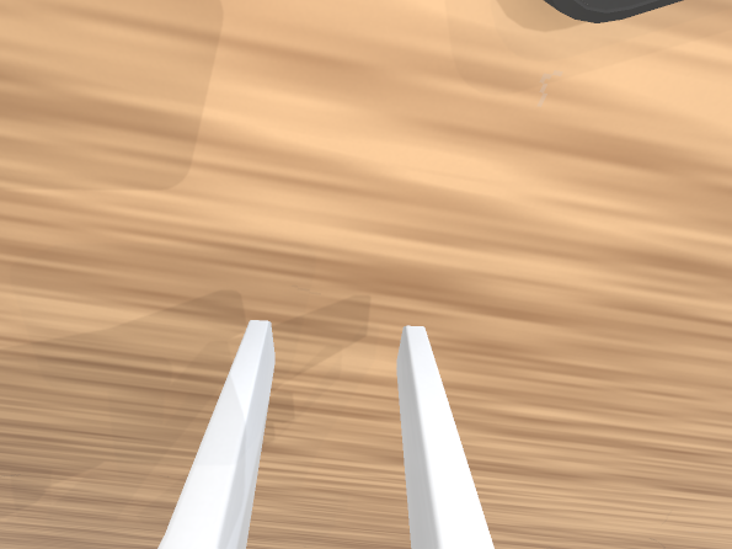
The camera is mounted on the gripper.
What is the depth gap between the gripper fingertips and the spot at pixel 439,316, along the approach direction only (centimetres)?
1.4 centimetres.
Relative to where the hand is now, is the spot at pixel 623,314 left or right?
Right.
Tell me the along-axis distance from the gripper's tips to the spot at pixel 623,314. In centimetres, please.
1.4 centimetres.
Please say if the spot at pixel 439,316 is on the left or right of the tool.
Right.
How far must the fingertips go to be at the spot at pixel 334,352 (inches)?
1.1 inches.
